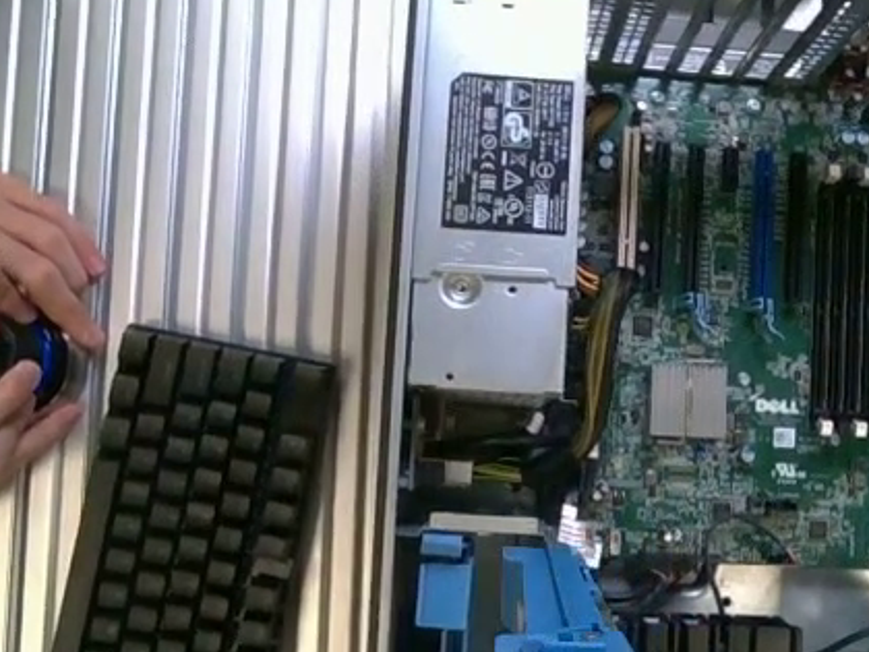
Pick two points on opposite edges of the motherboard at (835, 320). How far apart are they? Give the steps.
Actual size ~ 28.7 cm
Opposite edges: (830, 566), (840, 88)
Size in the image = sqrt((840 - 830)**2 + (566 - 88)**2) = 478 px
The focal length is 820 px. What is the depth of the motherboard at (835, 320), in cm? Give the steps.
Depth = focal length * actual size / size in the image = 820 * 28.7 / 478 = 49.2 cm
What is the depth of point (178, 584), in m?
0.45
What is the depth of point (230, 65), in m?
0.49
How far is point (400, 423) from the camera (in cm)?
32.0
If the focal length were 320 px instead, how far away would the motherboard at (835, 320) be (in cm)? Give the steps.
Depth = focal length * actual size / size in the image = 320 * 28.7 / 478 = 19.2 cm
